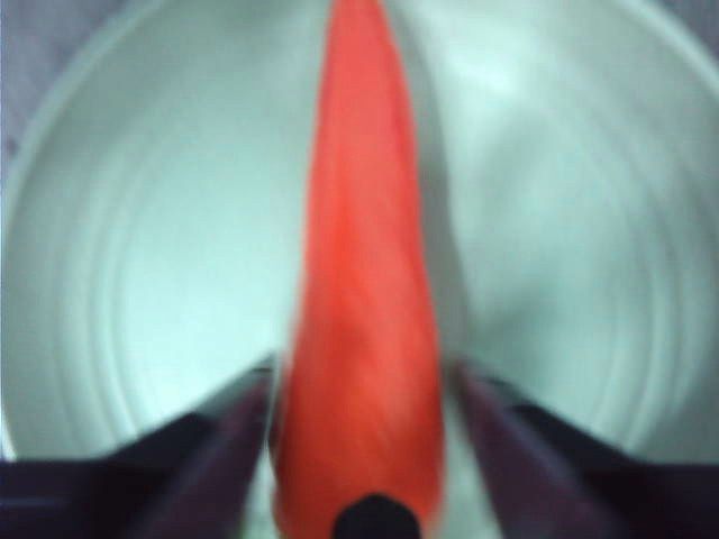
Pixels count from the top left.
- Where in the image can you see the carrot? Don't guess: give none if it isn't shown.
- (360,280)
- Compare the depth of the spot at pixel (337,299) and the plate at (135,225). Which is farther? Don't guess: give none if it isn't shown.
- the plate at (135,225)
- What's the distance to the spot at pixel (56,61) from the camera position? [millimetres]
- 172 mm
